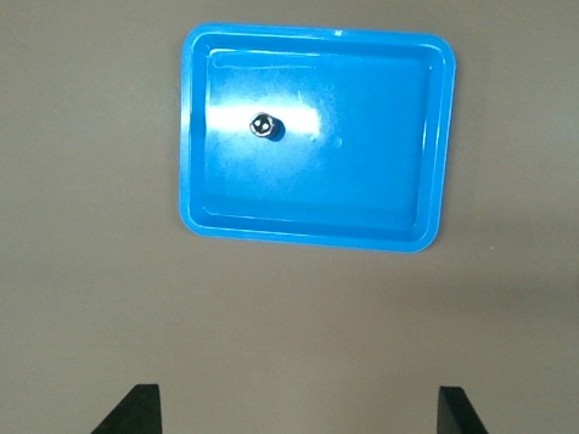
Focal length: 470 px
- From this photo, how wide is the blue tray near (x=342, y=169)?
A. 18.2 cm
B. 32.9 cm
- B
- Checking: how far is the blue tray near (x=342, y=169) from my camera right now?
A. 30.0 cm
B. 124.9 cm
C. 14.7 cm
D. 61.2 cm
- D
